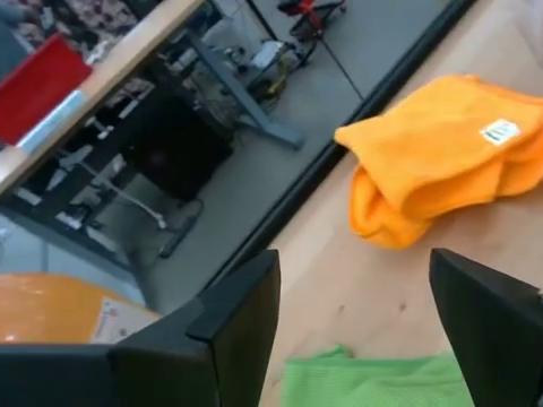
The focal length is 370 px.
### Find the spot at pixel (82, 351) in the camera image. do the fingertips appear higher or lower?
Higher

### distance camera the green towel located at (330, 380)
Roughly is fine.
247 mm

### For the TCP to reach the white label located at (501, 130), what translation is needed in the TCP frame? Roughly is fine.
Right: 139 mm, up: 13 mm, forward: 207 mm

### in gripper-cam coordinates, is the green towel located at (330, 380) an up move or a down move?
Down

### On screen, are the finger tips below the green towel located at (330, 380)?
No

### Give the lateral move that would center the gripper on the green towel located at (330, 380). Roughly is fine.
Left: 3 mm

